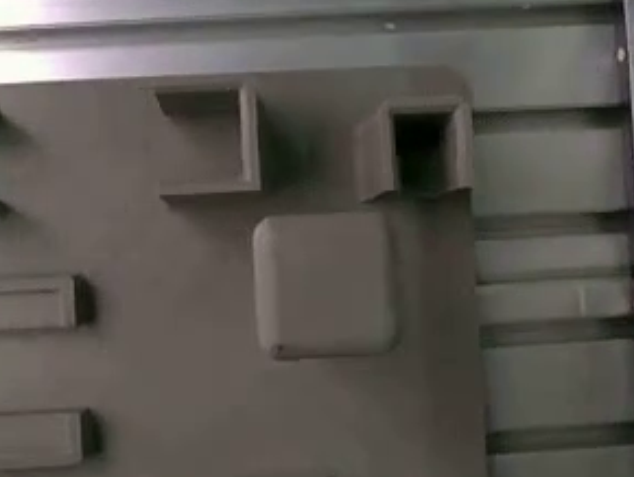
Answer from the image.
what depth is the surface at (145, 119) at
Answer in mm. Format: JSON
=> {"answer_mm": 309}
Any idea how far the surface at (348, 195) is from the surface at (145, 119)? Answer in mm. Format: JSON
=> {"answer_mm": 78}
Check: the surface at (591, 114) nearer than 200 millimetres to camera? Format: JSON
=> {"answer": false}
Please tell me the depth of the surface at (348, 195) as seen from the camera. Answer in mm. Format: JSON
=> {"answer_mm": 316}
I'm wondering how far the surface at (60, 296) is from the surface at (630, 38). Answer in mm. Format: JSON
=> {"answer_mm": 227}
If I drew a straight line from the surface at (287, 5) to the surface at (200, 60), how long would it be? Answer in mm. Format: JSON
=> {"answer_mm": 39}
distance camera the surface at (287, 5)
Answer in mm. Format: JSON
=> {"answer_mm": 323}
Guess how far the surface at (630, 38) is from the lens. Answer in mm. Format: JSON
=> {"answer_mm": 326}
